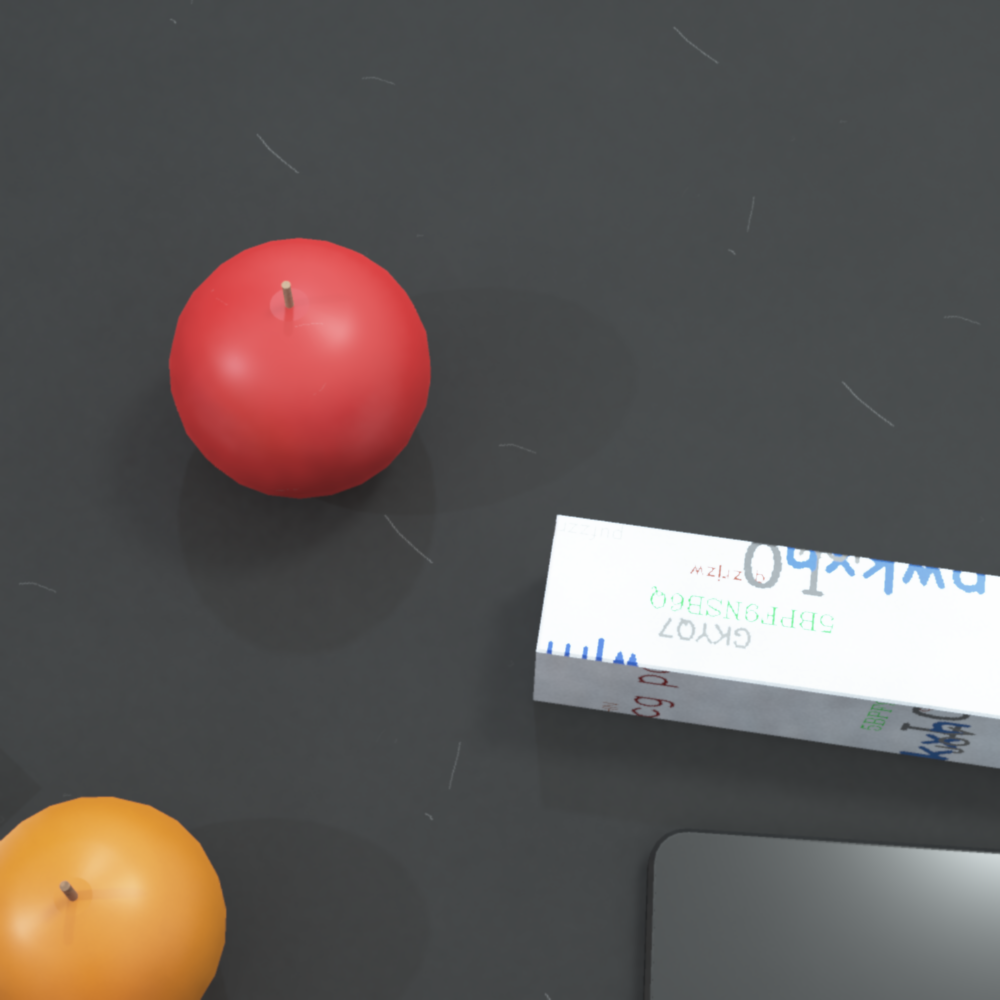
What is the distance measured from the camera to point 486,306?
1.969 ft

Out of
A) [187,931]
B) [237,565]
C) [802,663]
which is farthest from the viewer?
[237,565]

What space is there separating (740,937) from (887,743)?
0.236 feet

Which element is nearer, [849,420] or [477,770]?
[477,770]

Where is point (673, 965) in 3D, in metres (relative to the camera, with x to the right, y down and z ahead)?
(0.047, 0.126, 0.497)

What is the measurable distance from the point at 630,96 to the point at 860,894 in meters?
0.288

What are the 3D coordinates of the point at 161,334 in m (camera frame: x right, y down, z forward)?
(-0.110, -0.054, 0.595)

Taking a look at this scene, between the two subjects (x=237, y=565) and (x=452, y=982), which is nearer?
(x=452, y=982)

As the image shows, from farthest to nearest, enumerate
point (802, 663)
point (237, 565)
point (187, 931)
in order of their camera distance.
point (237, 565), point (802, 663), point (187, 931)

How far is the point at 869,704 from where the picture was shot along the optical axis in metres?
0.502

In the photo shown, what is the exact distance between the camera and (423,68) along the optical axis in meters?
0.644

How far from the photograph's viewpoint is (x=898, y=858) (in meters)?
0.511

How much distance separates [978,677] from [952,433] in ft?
0.348

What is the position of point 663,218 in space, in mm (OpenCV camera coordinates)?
(55, -95, 616)

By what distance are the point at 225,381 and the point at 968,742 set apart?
23.2 centimetres

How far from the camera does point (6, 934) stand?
0.451 meters

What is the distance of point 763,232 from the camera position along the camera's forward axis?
0.614m

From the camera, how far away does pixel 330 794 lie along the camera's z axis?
52.6 centimetres

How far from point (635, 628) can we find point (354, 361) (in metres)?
0.108

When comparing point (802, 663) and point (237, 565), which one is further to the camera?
point (237, 565)

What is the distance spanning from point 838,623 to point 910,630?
0.020 meters

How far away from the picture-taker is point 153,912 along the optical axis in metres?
0.454

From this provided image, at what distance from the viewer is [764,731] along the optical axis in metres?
0.533
